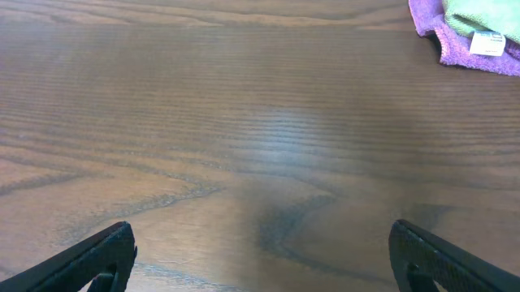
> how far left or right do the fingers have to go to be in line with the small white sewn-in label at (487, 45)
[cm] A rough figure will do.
19 cm right, more or less.
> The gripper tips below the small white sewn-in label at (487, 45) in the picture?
Yes.
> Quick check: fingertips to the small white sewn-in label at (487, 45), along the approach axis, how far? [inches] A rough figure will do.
About 6 in, forward only.
